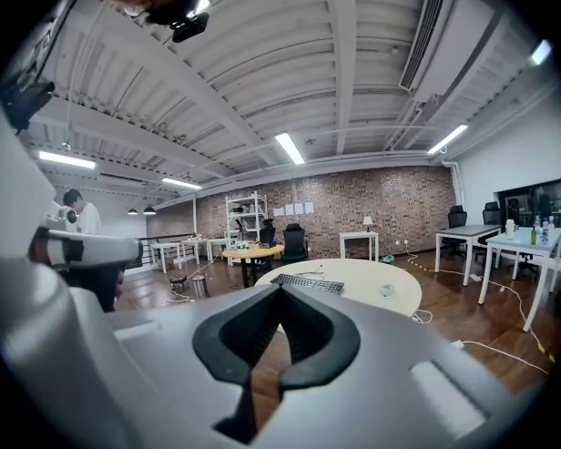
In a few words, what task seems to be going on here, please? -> Unclear; no object is being gripped
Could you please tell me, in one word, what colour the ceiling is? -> White
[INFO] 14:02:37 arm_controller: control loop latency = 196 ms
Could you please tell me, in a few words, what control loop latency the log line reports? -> 196 ms
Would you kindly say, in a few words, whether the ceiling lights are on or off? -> They are on
what is distance of the keyboard @ [309, 282] to the camera
(Unit: cm) -> The keyboard @ [309, 282] sits about 75 cm away.
Please tell me the depth of pixel [178, 288] as seen from the camera. (Unit: cm) -> Somewhere near 215 cm.
